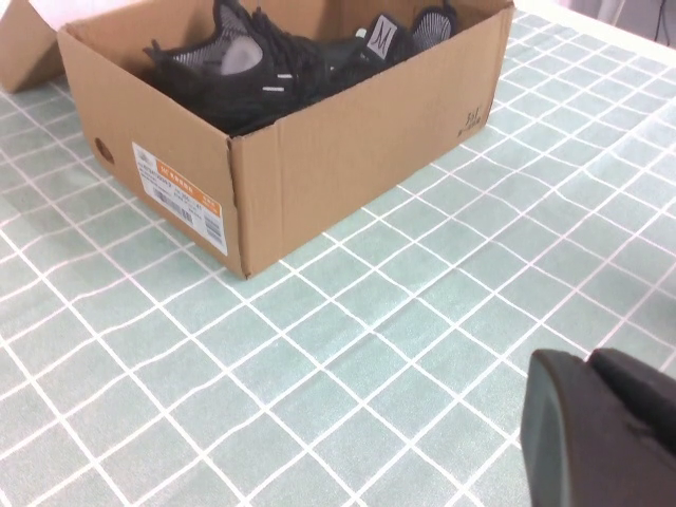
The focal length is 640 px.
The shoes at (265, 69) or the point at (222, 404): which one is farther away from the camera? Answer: the shoes at (265, 69)
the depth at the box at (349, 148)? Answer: roughly 46.2 cm
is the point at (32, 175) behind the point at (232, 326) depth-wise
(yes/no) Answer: yes
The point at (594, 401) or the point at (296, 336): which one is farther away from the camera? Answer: the point at (296, 336)
